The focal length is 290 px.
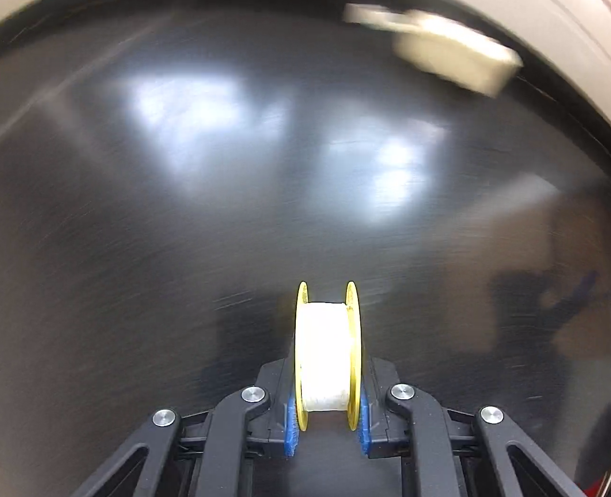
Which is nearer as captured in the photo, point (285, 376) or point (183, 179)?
point (285, 376)

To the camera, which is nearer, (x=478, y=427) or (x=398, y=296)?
(x=478, y=427)

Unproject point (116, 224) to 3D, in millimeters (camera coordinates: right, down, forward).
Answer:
(-102, -15, 134)

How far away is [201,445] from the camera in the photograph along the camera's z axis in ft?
0.202

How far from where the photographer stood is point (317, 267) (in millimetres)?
146

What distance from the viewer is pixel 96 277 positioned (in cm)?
12.7

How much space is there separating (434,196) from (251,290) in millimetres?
121

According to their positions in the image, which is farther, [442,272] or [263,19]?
[263,19]

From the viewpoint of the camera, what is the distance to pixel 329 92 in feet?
0.564

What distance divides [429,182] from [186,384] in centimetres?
17.9

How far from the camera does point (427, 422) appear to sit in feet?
0.195

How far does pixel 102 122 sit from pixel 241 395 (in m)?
0.185

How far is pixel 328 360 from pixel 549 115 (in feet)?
1.201

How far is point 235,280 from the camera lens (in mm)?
138

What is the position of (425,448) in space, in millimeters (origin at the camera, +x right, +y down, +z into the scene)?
(27, 45, 51)

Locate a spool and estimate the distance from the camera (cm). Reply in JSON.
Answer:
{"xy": [328, 359], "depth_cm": 9.0}

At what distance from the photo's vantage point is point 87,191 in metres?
0.135

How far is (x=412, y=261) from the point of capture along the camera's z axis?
15.4cm
